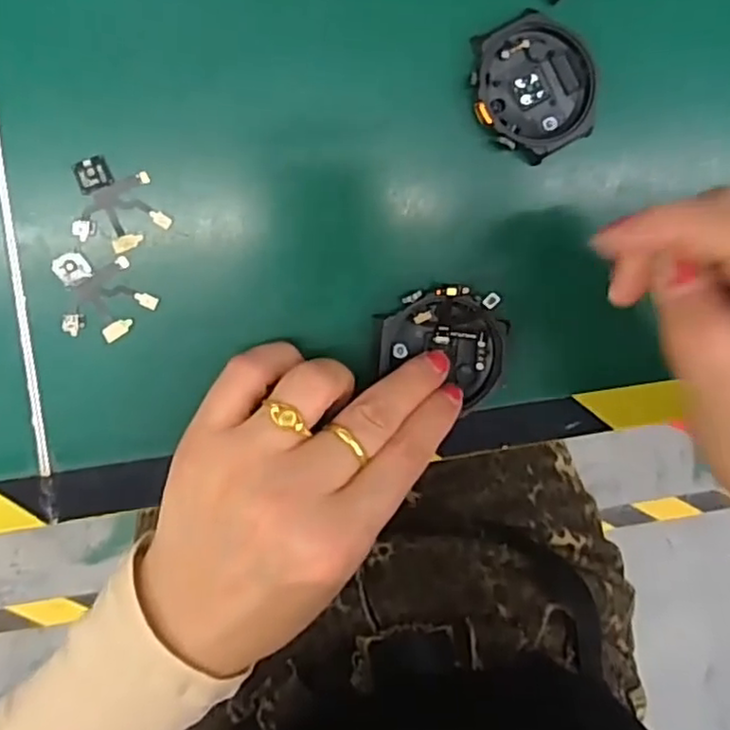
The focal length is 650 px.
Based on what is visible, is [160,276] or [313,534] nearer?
[313,534]

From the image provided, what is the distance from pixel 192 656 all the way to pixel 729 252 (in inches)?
8.20

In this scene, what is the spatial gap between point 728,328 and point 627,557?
1296mm

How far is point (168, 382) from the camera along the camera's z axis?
25.3 cm

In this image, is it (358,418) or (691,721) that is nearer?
(358,418)

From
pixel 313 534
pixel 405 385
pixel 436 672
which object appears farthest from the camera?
pixel 436 672

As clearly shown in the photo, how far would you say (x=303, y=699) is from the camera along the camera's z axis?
1.245 feet

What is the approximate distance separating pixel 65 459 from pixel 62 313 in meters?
0.054

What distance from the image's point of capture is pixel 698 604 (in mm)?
1268

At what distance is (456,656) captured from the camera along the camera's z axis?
38.9cm

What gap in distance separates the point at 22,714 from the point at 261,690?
15.6 cm

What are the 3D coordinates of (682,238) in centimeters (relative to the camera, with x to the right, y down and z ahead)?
(8.4, -3.5, 16.5)

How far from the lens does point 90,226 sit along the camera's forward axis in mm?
235

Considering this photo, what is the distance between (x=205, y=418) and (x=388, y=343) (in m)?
0.070

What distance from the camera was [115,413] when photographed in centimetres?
25.2

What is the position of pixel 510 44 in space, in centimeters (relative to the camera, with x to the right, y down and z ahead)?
(5.7, -12.6, 23.4)

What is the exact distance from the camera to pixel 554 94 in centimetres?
24.3

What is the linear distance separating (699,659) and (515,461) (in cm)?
102.0

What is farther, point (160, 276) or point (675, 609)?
point (675, 609)

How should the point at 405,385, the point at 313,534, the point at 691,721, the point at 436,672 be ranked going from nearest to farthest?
1. the point at 313,534
2. the point at 405,385
3. the point at 436,672
4. the point at 691,721

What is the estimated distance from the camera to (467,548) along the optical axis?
0.427m

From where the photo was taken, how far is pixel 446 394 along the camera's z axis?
0.250 meters

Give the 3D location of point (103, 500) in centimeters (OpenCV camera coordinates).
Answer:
(-9.7, 4.7, 26.1)
